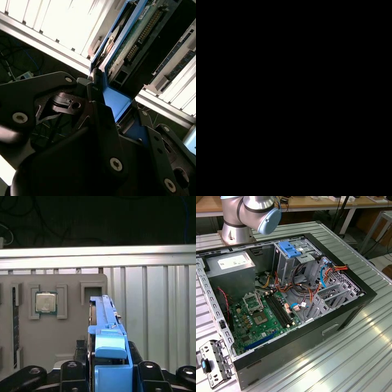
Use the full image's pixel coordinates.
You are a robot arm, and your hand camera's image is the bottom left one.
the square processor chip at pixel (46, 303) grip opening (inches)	1.4
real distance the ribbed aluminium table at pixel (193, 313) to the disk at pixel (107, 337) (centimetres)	33.8
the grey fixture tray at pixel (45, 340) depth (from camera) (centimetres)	37.9
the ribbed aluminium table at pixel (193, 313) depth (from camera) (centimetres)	40.6
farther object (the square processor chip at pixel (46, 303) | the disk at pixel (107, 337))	square processor chip
